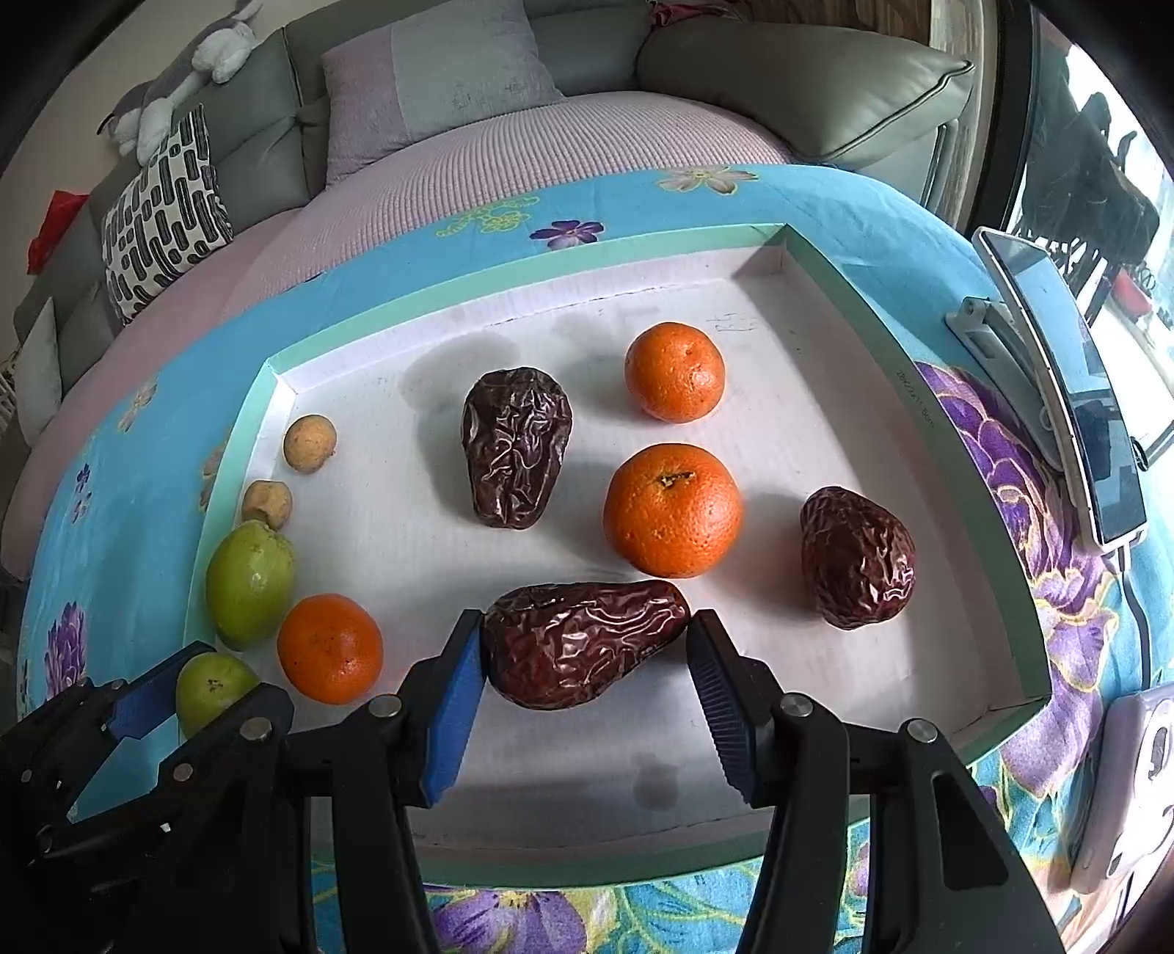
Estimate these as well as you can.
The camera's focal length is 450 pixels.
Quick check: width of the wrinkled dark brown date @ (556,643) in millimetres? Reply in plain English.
Probably around 30 mm.
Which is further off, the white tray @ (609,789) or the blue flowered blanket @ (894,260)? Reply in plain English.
I think the blue flowered blanket.
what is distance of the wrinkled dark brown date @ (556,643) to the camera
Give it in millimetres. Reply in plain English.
About 102 mm from the camera.
